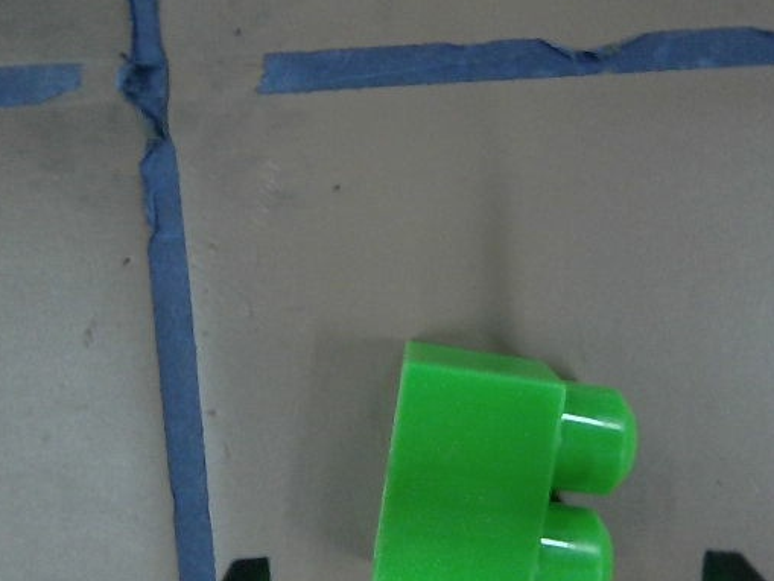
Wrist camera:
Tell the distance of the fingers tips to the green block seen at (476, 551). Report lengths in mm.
5 mm.
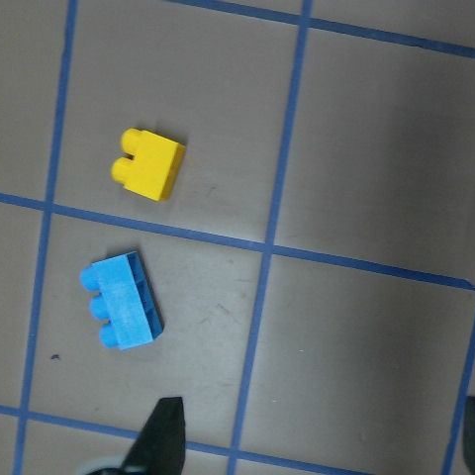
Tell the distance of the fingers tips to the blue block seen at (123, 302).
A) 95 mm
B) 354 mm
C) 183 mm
B
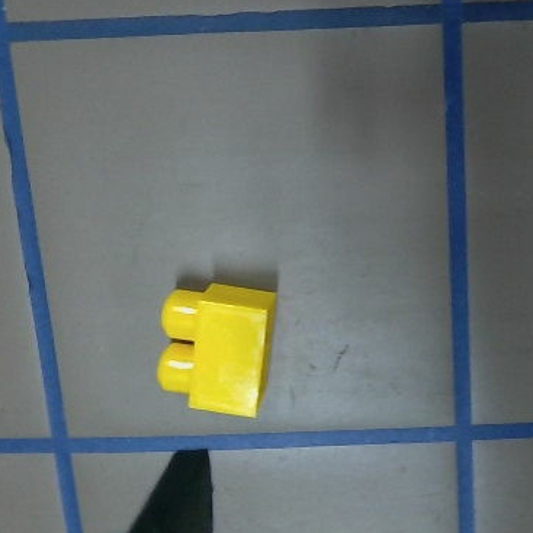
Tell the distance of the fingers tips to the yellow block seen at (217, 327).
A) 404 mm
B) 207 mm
B
